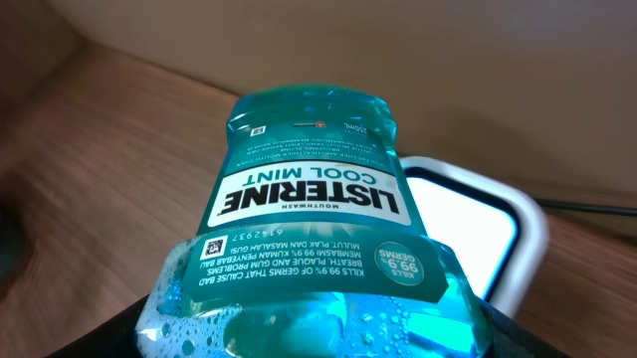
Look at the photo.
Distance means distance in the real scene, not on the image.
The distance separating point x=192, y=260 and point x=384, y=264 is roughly 4.2 cm.
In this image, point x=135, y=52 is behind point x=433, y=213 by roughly 34.8 cm.
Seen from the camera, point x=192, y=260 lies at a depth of 7.2 cm.
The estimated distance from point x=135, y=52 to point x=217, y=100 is 22.6 cm.
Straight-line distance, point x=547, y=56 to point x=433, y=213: 9.6 cm.
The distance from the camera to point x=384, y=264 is 6.8 cm.
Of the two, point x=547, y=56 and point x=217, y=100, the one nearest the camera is point x=547, y=56.
